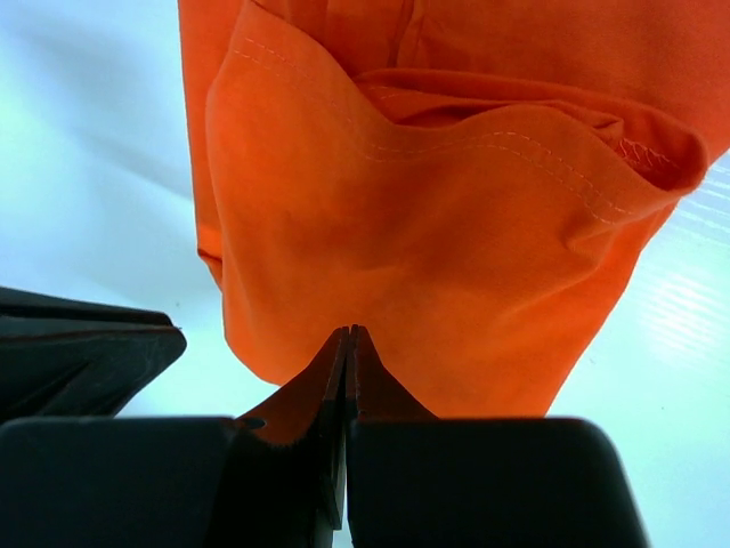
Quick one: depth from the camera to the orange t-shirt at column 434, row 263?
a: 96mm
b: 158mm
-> b
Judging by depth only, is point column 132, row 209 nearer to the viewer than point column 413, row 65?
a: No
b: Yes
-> a
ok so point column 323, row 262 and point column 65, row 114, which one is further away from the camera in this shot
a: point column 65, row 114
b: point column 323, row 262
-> a
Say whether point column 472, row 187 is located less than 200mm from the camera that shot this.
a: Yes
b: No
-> a
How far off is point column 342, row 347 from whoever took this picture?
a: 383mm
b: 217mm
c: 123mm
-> c
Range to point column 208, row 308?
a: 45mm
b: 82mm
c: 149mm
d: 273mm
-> d
